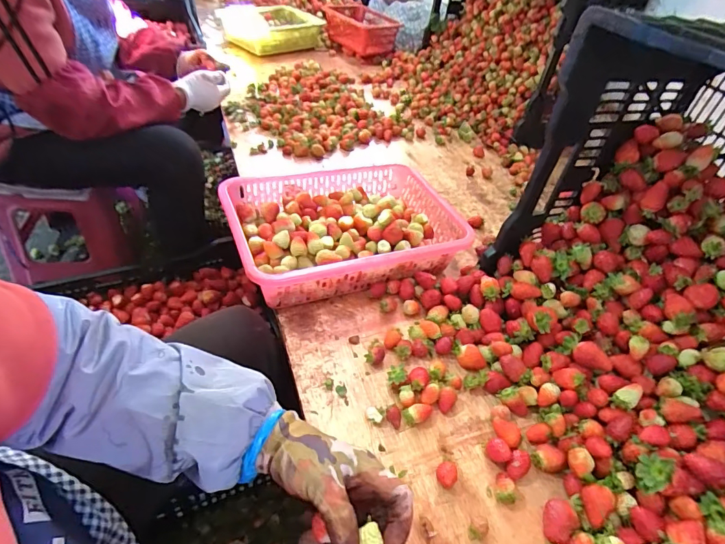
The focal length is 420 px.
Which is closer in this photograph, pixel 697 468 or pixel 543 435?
pixel 697 468

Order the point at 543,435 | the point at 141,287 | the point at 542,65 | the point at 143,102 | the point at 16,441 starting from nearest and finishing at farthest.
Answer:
the point at 16,441 < the point at 543,435 < the point at 143,102 < the point at 141,287 < the point at 542,65

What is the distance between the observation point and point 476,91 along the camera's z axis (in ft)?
3.877

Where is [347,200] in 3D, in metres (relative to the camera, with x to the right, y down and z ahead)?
(-0.027, -0.127, 0.746)

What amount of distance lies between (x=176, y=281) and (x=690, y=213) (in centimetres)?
89.8

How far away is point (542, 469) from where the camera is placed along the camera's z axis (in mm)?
474

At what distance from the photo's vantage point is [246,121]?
993mm

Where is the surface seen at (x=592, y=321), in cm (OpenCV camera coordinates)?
(30.2, 6.4, 55.0)

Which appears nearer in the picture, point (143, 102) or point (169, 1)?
point (143, 102)

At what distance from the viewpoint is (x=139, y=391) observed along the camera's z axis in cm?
32.3

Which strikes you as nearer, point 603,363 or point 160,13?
point 603,363

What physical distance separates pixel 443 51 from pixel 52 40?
1.077 m

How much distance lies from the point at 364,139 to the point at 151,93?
46.6 centimetres

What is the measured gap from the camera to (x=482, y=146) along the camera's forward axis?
1.100m

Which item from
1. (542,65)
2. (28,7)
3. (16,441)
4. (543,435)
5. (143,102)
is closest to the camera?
(16,441)

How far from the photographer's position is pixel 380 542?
31.3 centimetres

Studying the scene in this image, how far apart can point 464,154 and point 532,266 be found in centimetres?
51.9

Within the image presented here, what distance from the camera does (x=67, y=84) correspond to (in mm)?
656

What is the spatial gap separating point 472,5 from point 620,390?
1.295 metres

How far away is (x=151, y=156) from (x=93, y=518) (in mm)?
594

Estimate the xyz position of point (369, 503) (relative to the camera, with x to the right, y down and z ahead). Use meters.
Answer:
(0.006, 0.190, 0.344)

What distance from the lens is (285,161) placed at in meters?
0.936

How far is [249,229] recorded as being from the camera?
0.666 meters
